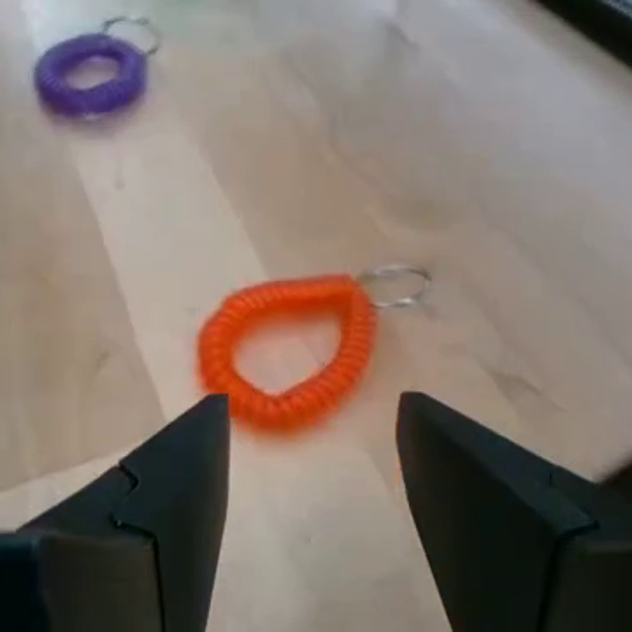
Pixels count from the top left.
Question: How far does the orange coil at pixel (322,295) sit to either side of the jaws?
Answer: right 0.9cm

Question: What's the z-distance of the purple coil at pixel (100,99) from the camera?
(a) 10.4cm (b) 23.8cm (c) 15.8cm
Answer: (b)

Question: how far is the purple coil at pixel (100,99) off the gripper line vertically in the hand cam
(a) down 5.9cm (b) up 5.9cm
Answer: (b)

